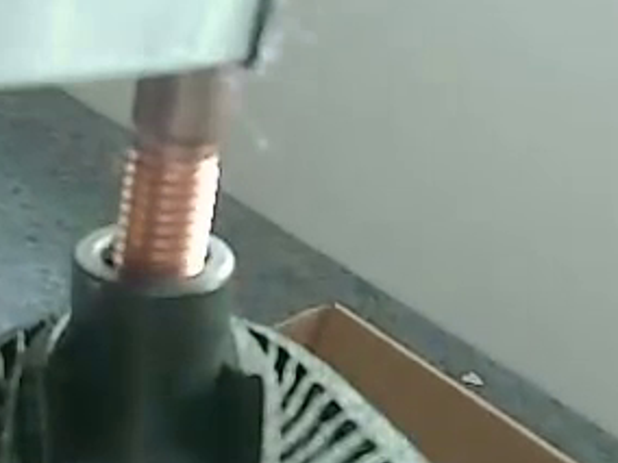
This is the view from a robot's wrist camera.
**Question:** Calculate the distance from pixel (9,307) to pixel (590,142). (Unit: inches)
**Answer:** ~10.8 in

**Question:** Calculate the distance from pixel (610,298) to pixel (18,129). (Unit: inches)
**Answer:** ~13.3 in

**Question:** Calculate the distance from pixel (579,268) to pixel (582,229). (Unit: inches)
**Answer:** ~0.8 in

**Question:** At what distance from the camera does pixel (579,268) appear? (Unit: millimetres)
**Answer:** ~487 mm

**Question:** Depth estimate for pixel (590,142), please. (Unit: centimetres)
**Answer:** ~47.1 cm

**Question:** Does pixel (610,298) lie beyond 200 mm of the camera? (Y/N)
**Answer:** Y

